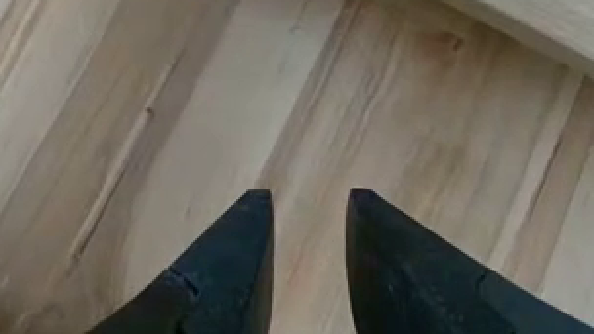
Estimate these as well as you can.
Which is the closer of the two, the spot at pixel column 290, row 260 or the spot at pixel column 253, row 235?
The closer one is the spot at pixel column 253, row 235.

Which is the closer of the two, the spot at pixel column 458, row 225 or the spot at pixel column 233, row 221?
The closer one is the spot at pixel column 233, row 221.

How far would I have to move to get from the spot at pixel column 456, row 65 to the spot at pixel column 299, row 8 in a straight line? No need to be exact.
My estimate is 58 mm.

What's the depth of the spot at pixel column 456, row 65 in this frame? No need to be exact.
Approximately 221 mm.

